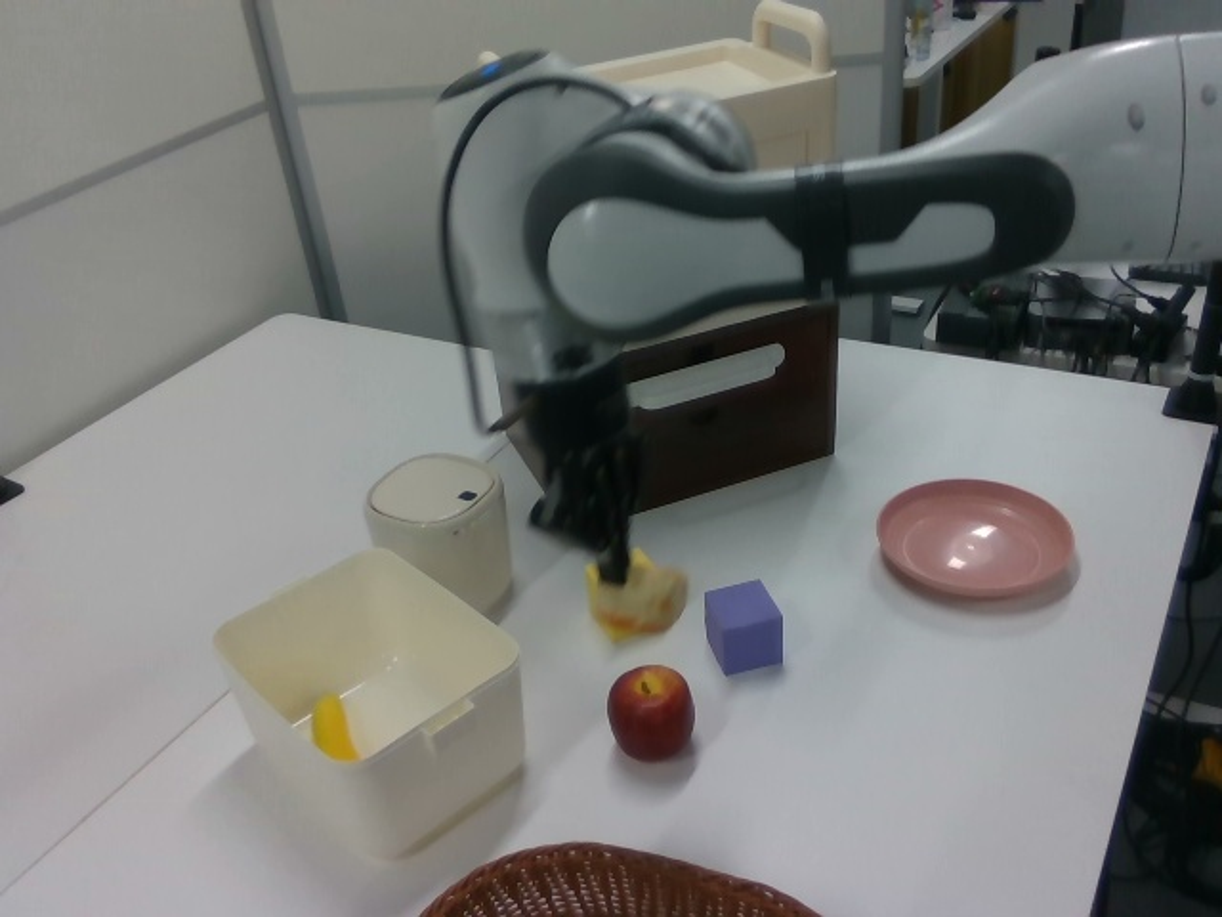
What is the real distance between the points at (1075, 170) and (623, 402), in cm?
31.0
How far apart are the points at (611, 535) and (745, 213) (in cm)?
31.1
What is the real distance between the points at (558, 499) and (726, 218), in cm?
26.3
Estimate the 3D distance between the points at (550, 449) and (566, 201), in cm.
22.1
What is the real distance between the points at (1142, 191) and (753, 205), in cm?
18.1
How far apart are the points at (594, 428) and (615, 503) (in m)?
0.085
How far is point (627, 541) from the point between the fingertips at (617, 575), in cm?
3.0
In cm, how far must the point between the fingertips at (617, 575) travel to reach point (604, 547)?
4.1
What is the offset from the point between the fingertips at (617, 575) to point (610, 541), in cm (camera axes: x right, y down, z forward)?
-0.5, -2.7, -3.7
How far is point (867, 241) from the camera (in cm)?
54.5
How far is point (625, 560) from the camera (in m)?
0.828
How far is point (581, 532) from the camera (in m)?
0.768
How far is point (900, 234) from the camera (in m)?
0.542
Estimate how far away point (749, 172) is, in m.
0.658
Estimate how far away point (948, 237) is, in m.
0.541
